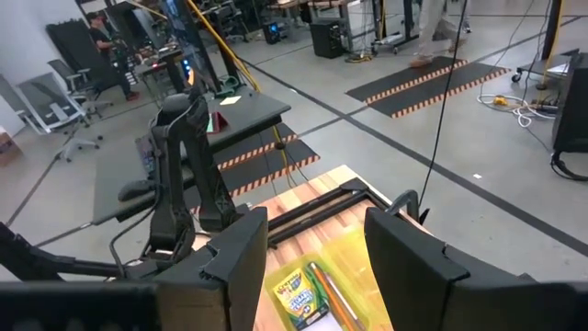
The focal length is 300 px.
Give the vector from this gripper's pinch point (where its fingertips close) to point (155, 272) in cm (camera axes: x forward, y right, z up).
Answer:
(38.1, -23.4, -15.4)

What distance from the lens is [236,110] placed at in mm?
1229

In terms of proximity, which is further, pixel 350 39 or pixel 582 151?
pixel 350 39

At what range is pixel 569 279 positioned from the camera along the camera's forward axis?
4.449 feet

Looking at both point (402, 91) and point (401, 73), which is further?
point (401, 73)

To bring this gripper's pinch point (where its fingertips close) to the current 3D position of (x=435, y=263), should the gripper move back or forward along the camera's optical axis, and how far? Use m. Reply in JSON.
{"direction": "back", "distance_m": 0.043}

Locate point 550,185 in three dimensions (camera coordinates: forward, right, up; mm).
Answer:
(1823, 1605, -107)

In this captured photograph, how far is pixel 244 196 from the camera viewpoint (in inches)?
93.84

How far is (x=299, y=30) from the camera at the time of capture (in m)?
6.76

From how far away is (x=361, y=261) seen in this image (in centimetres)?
66.2

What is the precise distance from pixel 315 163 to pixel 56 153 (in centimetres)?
403.8

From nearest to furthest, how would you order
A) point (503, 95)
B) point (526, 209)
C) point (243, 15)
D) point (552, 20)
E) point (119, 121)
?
point (526, 209), point (552, 20), point (503, 95), point (119, 121), point (243, 15)

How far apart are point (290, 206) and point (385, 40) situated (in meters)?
4.75

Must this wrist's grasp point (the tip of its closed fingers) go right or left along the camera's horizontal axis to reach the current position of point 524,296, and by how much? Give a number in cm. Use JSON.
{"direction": "right", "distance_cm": 2.4}

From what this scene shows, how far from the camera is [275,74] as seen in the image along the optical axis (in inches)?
199.49

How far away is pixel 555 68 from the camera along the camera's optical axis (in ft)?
8.31

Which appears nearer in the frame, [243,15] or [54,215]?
[54,215]

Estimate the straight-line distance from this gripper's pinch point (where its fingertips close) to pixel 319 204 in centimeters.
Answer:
73.2

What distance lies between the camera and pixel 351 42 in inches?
193.99

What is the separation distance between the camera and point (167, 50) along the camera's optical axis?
10.929 ft

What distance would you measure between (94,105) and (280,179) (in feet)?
14.23

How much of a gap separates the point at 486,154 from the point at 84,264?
8.153 ft

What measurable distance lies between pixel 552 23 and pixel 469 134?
41.53 inches

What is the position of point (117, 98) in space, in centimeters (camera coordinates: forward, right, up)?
(546.8, -320.4, 127.2)

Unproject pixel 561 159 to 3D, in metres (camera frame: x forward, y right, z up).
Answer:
(1.962, 1.801, 0.055)

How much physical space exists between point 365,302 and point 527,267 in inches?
53.14

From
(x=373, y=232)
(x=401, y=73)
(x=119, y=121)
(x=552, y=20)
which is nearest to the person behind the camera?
(x=373, y=232)
